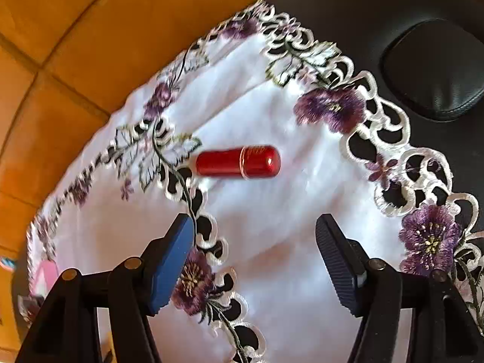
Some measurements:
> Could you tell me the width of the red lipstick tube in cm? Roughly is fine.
2 cm
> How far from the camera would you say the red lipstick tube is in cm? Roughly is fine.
17 cm
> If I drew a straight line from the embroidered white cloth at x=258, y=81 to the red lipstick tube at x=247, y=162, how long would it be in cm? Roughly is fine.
10 cm
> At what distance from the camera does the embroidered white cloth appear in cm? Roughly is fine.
23 cm
